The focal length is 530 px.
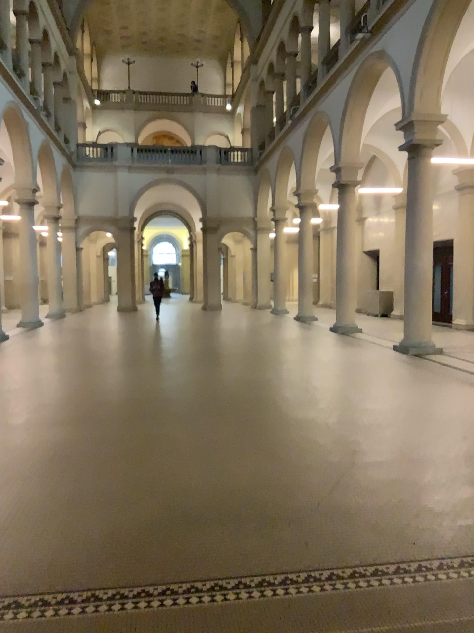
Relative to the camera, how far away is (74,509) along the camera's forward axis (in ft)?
11.5

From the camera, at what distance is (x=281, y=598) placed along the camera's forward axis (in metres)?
2.56

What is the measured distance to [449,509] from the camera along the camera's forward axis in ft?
11.5

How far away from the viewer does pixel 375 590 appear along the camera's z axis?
262cm

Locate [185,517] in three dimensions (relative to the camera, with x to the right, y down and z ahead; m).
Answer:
(-0.33, 1.33, 3.41)

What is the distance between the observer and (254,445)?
15.6 feet

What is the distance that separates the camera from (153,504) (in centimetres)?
359

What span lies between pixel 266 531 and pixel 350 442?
1786 mm

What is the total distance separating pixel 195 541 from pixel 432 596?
131 cm

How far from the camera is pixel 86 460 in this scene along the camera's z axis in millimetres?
4402

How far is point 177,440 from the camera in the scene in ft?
16.0

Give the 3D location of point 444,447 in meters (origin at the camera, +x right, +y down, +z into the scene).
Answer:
(1.82, 1.21, 4.62)

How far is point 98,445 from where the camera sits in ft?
15.6

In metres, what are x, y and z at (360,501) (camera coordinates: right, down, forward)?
(0.85, 1.31, 3.61)

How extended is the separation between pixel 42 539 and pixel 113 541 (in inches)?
16.9
